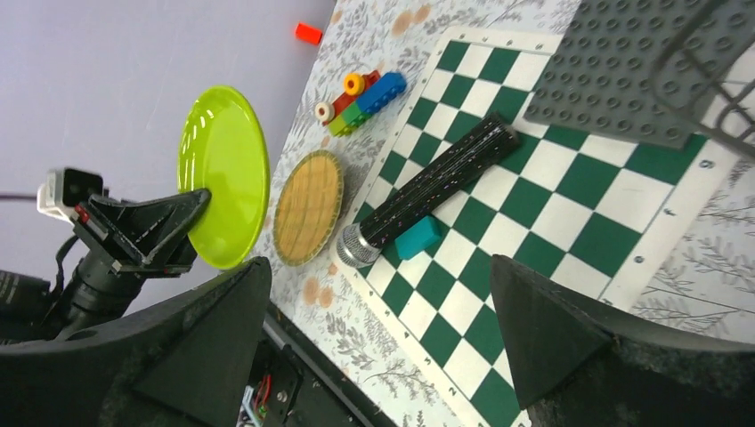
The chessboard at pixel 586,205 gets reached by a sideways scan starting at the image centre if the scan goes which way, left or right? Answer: Right.
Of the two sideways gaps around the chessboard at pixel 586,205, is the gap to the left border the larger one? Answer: Yes.
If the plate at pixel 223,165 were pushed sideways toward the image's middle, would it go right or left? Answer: Right.
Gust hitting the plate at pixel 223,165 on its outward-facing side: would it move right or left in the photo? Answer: Right.
